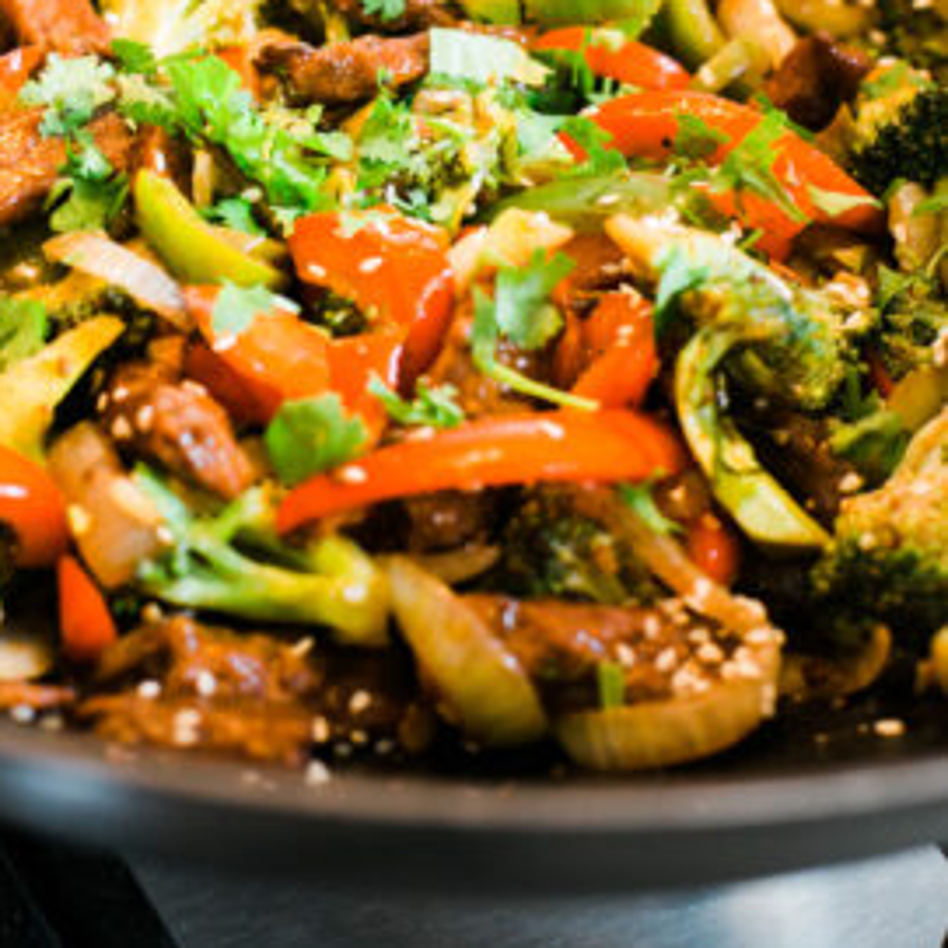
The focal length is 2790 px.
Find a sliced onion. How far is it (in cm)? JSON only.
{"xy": [666, 725], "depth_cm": 46.8}
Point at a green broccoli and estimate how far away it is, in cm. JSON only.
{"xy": [743, 351], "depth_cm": 52.8}
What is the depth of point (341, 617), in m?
0.49
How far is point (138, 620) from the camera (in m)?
0.50
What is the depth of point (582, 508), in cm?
49.9
